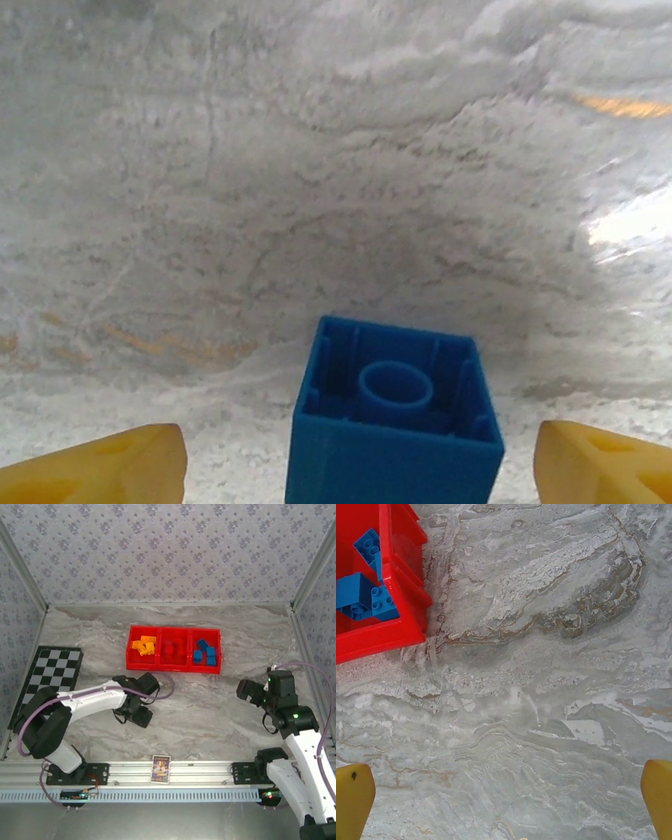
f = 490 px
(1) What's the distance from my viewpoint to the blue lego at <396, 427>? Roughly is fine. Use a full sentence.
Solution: The blue lego at <396, 427> appears at a camera distance of 8 centimetres.
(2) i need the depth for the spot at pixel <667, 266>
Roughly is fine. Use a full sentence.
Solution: Seen from the camera, the spot at pixel <667, 266> lies at a depth of 9 centimetres.
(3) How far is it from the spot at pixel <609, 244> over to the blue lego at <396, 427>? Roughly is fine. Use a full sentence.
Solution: Going straight from the spot at pixel <609, 244> to the blue lego at <396, 427> covers 5 centimetres.
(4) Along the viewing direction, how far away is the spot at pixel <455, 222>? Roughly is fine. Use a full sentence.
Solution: The distance from the camera to the spot at pixel <455, 222> is 9 centimetres.
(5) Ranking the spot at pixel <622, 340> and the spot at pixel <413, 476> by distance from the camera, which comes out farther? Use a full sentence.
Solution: Depth comparison of the spot at pixel <622, 340> and the spot at pixel <413, 476>: the farther is the spot at pixel <622, 340>.
